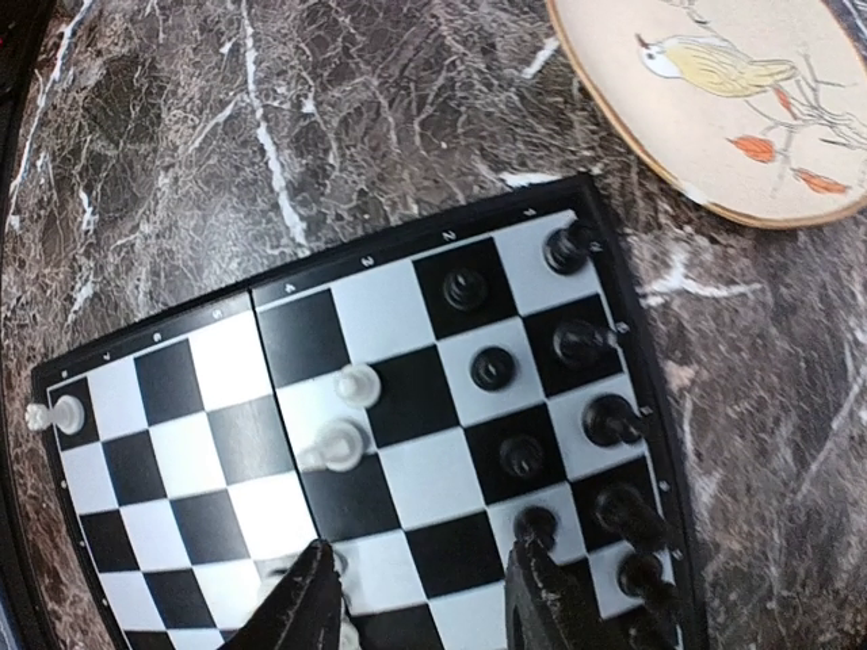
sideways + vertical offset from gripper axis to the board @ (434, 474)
right 0.4 cm, down 3.1 cm
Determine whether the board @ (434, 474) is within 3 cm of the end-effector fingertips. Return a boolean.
false
